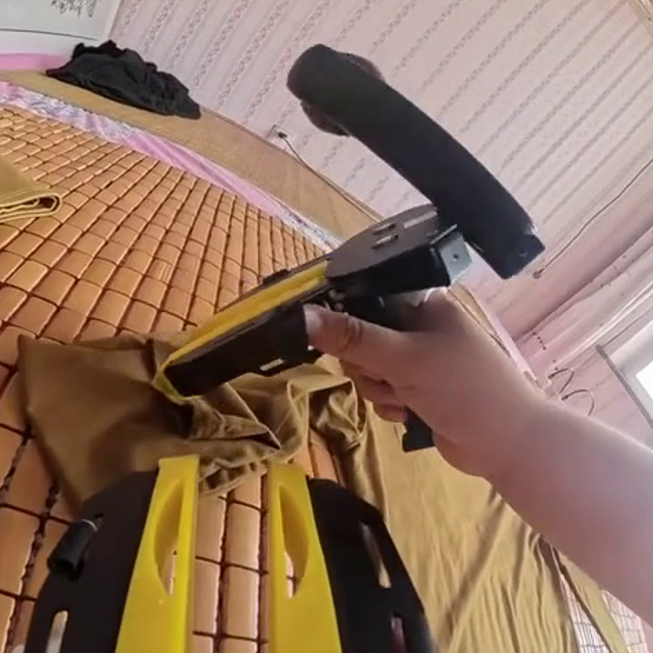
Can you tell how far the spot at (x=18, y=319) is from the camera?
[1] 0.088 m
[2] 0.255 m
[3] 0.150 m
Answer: 2
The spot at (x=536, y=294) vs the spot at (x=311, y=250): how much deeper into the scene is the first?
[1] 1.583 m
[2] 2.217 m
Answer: 1
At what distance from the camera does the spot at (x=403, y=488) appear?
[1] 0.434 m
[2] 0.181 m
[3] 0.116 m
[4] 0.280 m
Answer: 1
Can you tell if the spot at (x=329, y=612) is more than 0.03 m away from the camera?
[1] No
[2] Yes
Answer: 2
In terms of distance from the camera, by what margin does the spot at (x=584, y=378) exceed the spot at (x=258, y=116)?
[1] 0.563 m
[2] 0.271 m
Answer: 1
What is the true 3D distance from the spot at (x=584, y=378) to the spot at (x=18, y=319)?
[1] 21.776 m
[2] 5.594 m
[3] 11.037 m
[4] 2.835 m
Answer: 4
